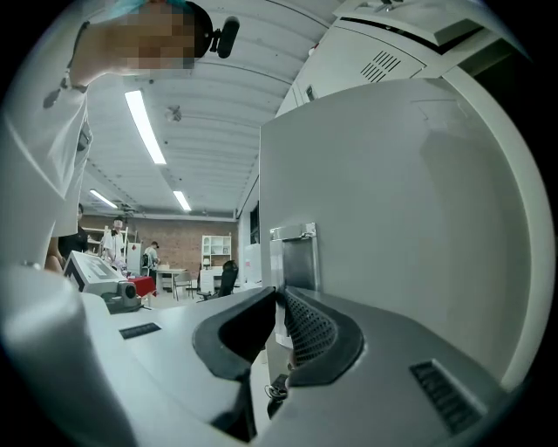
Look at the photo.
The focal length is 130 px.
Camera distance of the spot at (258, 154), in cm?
The spot at (258, 154) sits about 213.5 centimeters away.
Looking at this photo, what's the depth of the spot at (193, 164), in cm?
Somewhere near 215.2 centimeters.
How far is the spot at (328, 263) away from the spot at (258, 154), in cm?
It comes to 242.0 centimeters.
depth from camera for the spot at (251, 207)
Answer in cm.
Estimated at 382.9 centimeters.
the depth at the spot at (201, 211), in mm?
Roughly 4209 millimeters from the viewpoint.
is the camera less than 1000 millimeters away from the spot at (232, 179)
No
